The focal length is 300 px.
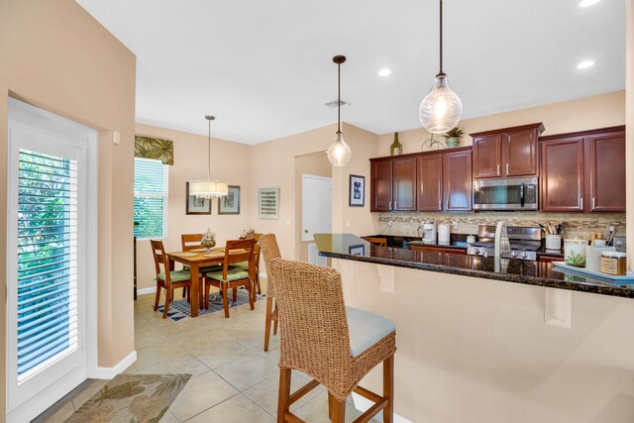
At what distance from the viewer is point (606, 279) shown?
1109mm

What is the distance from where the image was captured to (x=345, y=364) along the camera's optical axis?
1.28 m

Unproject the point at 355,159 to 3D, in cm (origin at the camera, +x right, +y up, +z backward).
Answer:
(62, 84, -488)

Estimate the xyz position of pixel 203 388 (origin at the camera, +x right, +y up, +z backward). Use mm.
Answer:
(-851, -1331, -2254)

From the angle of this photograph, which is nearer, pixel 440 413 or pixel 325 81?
pixel 440 413

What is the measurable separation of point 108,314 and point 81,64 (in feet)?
6.03

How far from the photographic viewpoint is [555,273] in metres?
1.25

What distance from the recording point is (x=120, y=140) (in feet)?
8.01

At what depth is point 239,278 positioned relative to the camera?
3.87 m

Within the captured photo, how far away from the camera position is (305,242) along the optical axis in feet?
18.5

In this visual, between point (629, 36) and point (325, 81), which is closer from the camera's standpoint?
point (629, 36)

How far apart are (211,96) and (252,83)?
2.25ft

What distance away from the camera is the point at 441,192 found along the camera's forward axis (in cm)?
449

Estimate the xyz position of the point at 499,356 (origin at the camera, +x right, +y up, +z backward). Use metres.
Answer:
(0.89, -0.71, -1.47)

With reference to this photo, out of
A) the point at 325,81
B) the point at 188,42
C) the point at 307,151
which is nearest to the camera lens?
the point at 188,42

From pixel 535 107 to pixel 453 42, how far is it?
7.30 ft

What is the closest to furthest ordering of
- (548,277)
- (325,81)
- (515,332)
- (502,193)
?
(548,277), (515,332), (325,81), (502,193)

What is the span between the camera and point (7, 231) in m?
1.72

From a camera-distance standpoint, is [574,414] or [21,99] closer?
[574,414]

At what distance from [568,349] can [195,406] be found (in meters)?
2.19

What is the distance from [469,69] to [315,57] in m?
1.52

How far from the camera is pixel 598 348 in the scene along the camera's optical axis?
4.00ft

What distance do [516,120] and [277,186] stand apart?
3.86 meters
